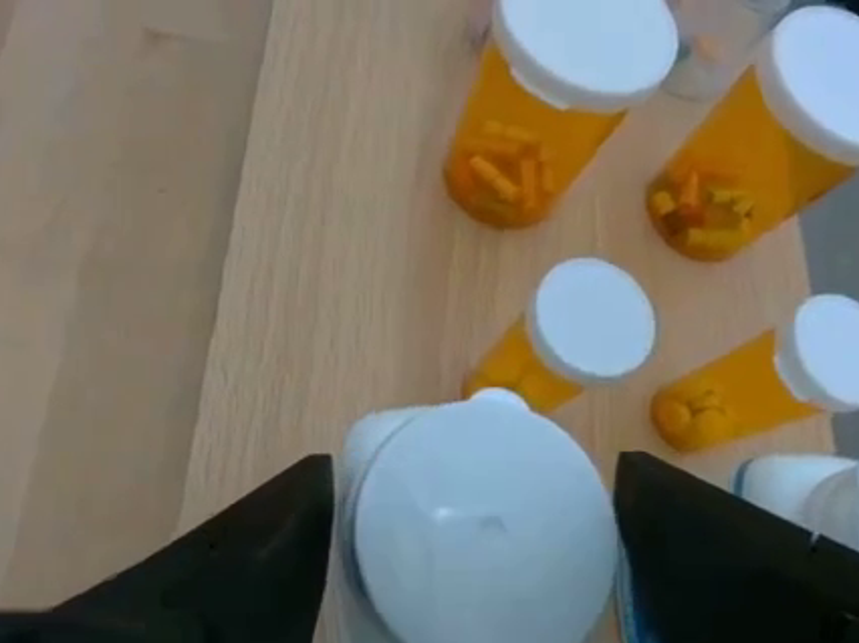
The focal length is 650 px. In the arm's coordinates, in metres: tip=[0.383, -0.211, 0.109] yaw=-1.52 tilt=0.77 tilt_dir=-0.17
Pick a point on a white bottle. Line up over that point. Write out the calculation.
White bottle: pixel (472, 533)
Spot straight below the gripper: (473, 475)
Gap right in the image ≈ -0.006 m
Gap up in the image ≈ -0.012 m
Image right, in the arm's axes = (cos(yaw), sin(yaw)) = (cos(-1.52), sin(-1.52)) = (0.051, -0.999)
Image up, in the arm's axes = (-sin(yaw), cos(yaw)) = (0.999, 0.051)
Move = gap right × image right + gap up × image up = -0.006 × (0.051, -0.999) + (-0.012) × (0.999, 0.051) = (-0.012, 0.005) m
New position = tip + move = (0.383, -0.211) + (-0.012, 0.005) = (0.371, -0.206) m
Distance to move = √((-0.012)² + 0.005²) = 0.013 m
Lined up already (within 0.02 m)? 0.013 < 0.02, so yes
